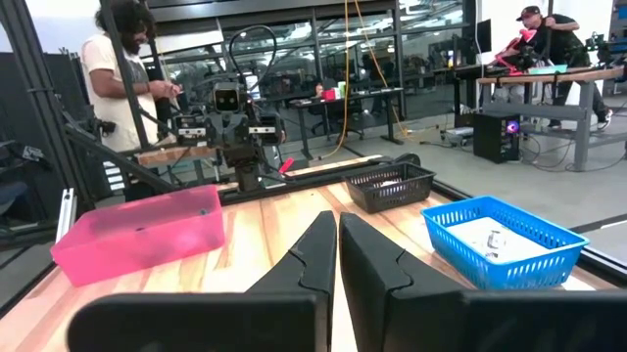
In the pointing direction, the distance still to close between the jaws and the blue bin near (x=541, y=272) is 17.7 centimetres.
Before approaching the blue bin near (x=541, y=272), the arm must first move 22.8 centimetres to the right and 15.6 centimetres down.
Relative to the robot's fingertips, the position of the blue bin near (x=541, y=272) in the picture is lower.
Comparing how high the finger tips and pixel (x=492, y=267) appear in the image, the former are higher.
